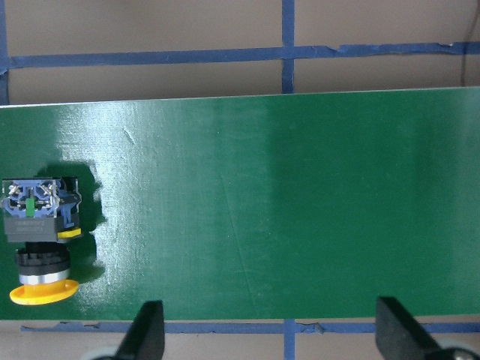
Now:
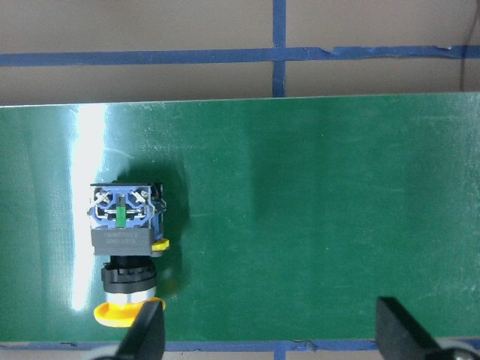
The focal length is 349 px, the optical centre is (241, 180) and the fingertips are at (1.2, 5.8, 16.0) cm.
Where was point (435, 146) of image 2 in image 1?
[438, 140]
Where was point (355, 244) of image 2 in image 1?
[362, 233]
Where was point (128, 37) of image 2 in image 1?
[146, 38]
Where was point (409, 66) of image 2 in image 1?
[413, 62]
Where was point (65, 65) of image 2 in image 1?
[88, 66]
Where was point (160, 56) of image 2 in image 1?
[176, 56]
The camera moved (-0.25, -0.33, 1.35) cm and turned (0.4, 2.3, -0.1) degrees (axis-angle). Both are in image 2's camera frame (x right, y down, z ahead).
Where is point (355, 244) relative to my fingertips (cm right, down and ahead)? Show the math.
Same point in image 1: (362, 233)
Lens distortion: small
Without the rotation = (362, 233) rotated by (-0.4, -2.3, 0.1) degrees = (347, 235)
Shift in y = 235 − 244 = -9 px, too small to triangulate
Estimated depth ≈ 21.1 cm
Right of the camera = (x − centre x) × depth / focal length = (355 − 241) × 21.1 / 349 = 6.9 cm
Down from the camera = (y − centre y) × depth / focal length = (244 − 180) × 21.1 / 349 = 3.9 cm
From the fingertips = (right, down, depth) − fingertips = (6.9, 3.9, 21.1) − (1.2, 5.8, 16.0) = (5.7, -1.9, 5.1) cm
Between the fingers? no
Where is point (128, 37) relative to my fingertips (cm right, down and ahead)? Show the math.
Same point in image 1: (146, 38)
Lens distortion: small
Without the rotation = (146, 38) rotated by (-0.4, -2.3, 0.1) degrees = (131, 39)
Shift in x = 131 − 128 = 3 px, too small to triangulate
Estimated depth ≈ 26.9 cm
Right of the camera = (x − centre x) × depth / focal length = (128 − 241) × 26.9 / 349 = -8.7 cm
Down from the camera = (y − centre y) × depth / focal length = (37 − 180) × 26.9 / 349 = -11.0 cm
From the fingertips = (right, down, depth) − fingertips = (-8.7, -11.0, 26.9) − (1.2, 5.8, 16.0) = (-9.9, -16.8, 10.9) cm
Between the fingers? no
